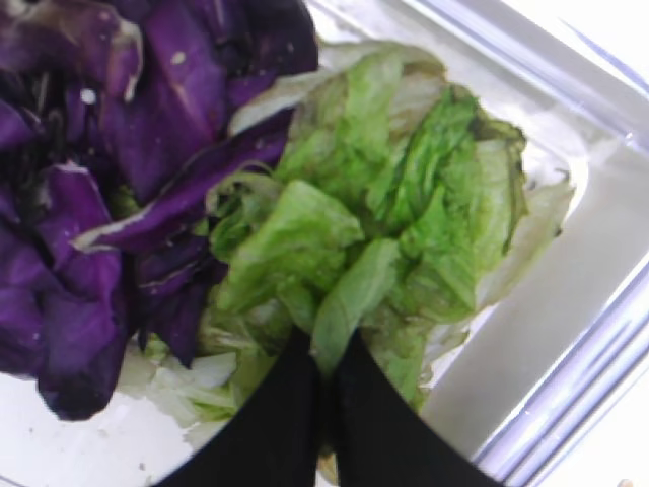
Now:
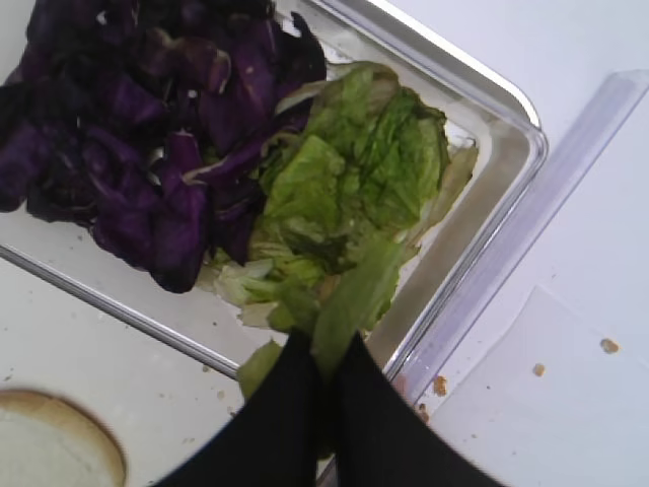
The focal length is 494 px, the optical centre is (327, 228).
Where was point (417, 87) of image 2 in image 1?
[476, 84]
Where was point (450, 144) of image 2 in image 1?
[528, 181]
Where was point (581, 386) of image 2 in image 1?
out of view
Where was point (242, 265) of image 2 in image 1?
[188, 366]
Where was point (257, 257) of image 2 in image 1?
[212, 348]
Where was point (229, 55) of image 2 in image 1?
[140, 30]
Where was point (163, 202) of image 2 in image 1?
[54, 273]
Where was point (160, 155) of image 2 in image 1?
[42, 199]
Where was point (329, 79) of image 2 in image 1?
[322, 70]
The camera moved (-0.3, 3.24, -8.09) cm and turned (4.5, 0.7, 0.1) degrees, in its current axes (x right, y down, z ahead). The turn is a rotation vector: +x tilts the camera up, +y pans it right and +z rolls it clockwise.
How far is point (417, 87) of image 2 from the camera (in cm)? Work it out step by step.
Same point in image 1: (476, 84)
Lens distortion: small
Corrected for the turn = (476, 84) rotated by (-4.5, -0.7, -0.1) degrees = (466, 125)
Disparity in x = 466 - 417 = 49 px
Pixels from centre = 466 - 327 = 139 px
Depth = (focal length * move right - pixels from centre * move ahead) / disparity = (494 * (-0.3) - 139 * (-8.09)) / 49 = (-148.2 - (-1124.51)) / 49 = 976.31 / 49 = 19.9 cm
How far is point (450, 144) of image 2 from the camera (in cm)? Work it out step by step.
Same point in image 1: (528, 181)
Lens distortion: small
Corrected for the turn = (528, 181) rotated by (-4.5, -0.7, -0.1) degrees = (520, 220)
Disparity in y = 220 - 144 = 76 px
Pixels from centre = 220 - 228 = -8 px
Depth = (focal length * move down - pixels from centre * move ahead) / disparity = (494 * 3.24 - (-8) * (-8.09)) / 76 = (1600.56 - 64.72) / 76 = 1535.84 / 76 = 20.2 cm
